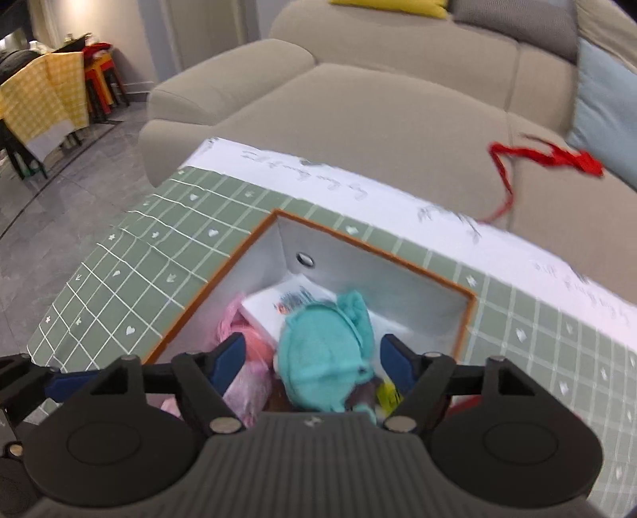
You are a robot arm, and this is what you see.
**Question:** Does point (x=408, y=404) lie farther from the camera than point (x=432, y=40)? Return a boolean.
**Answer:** False

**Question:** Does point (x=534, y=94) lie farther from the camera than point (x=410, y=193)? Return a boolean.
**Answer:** True

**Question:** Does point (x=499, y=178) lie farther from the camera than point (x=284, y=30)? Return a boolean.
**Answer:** False

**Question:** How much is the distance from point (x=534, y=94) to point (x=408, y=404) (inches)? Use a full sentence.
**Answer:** The actual distance between point (x=534, y=94) and point (x=408, y=404) is close to 44.2 inches.

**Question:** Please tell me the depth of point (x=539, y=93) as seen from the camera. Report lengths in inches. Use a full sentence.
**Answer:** By my estimate, point (x=539, y=93) is 25.7 inches from the camera.

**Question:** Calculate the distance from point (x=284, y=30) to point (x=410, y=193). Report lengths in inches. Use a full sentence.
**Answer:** The distance separating point (x=284, y=30) and point (x=410, y=193) is roughly 39.8 inches.

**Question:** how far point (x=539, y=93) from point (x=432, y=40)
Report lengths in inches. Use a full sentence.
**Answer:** The straight-line distance between point (x=539, y=93) and point (x=432, y=40) is 16.1 inches.

